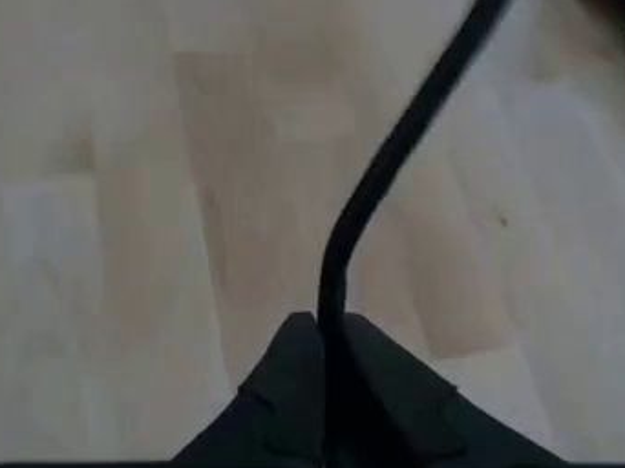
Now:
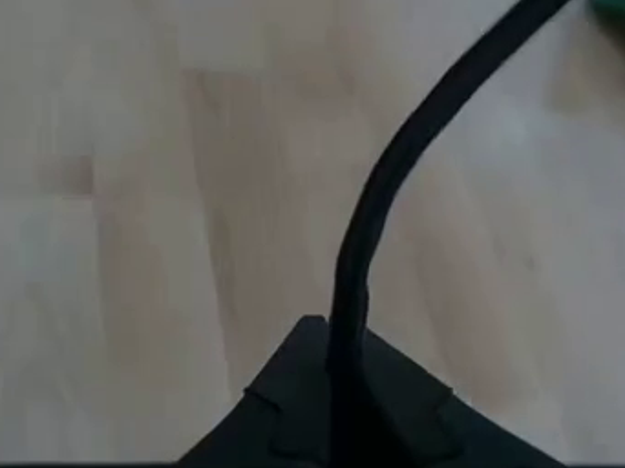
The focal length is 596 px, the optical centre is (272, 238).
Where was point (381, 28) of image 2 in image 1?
[360, 8]
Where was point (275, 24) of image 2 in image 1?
[259, 10]
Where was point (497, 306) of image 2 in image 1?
[474, 265]
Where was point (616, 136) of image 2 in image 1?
[590, 101]
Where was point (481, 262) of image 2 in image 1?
[458, 225]
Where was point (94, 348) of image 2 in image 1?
[100, 314]
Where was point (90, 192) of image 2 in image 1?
[91, 174]
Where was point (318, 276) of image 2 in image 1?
[304, 243]
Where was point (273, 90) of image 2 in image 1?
[258, 72]
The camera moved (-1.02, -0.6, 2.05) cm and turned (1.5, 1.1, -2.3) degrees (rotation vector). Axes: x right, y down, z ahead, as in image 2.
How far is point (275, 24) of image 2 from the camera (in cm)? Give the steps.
In image 1: (259, 10)
Lens distortion: small
With the camera's turn undone = (259, 10) rotated by (-1.5, -1.1, 2.3) degrees = (256, 27)
Shift in x = 256 - 275 = -19 px
Pixels from centre = 256 - 272 = -16 px
Depth = (focal length * move right - pixels from centre * move ahead) / shift = (596 * (-1.02) - (-16) * 2.05) / (-19) = (-607.92 - (-32.8)) / (-19) = -575.12 / (-19) = 30.3 cm
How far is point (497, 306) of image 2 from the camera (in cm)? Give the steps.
In image 1: (474, 265)
Lens distortion: small
With the camera's turn undone = (474, 265) rotated by (-1.5, -1.1, 2.3) degrees = (460, 288)
Shift in x = 460 - 497 = -37 px
Pixels from centre = 460 - 272 = 188 px
Depth = (focal length * move right - pixels from centre * move ahead) / shift = (596 * (-1.02) - 188 * 2.05) / (-37) = (-607.92 - 385.4) / (-37) = -993.32 / (-37) = 26.8 cm
